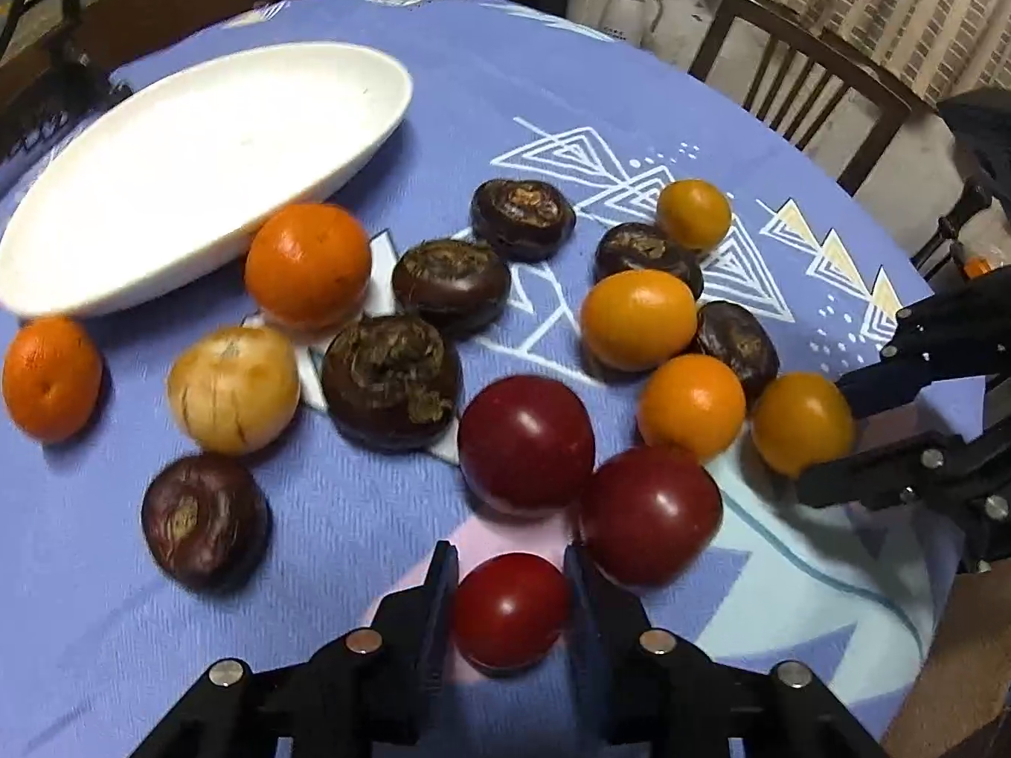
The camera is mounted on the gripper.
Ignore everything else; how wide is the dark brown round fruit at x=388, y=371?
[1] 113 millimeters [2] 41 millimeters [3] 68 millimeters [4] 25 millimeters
2
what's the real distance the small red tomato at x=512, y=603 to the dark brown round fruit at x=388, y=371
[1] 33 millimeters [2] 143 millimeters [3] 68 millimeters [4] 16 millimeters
3
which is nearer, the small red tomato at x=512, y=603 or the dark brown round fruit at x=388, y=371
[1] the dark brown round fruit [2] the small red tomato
2
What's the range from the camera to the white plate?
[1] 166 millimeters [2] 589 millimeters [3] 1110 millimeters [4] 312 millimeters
1
